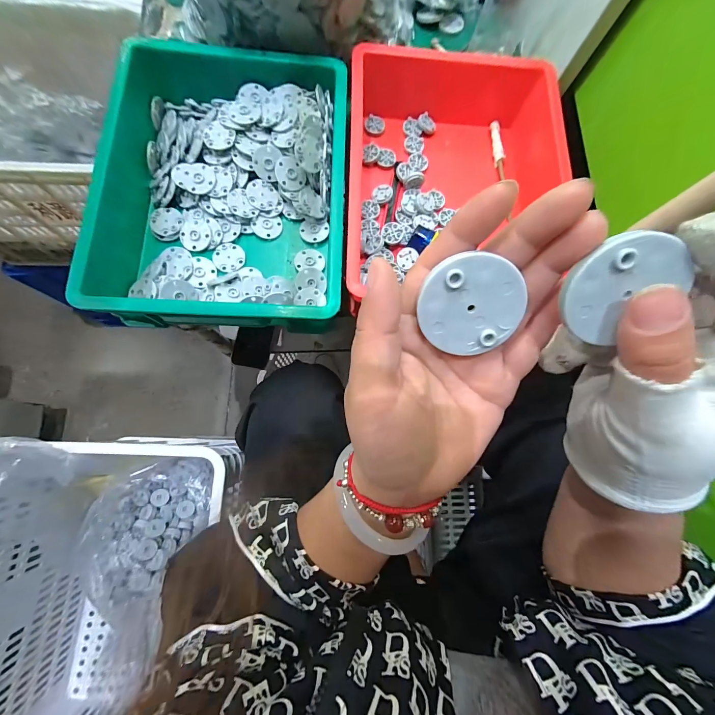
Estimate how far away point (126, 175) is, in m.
0.34
